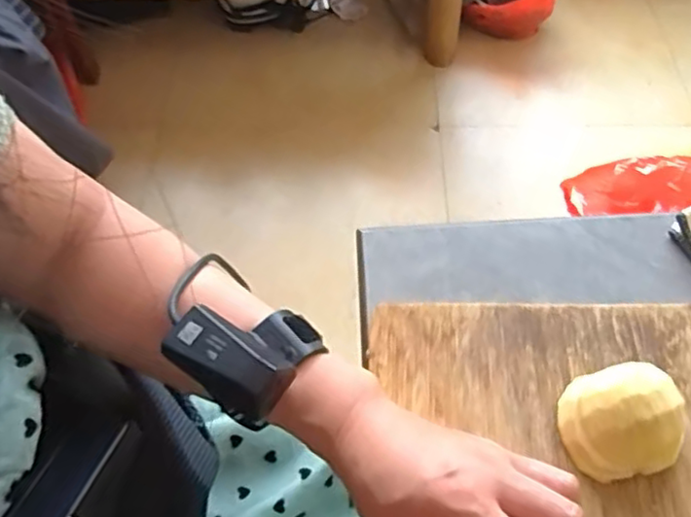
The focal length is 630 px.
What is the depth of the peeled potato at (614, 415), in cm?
38.0
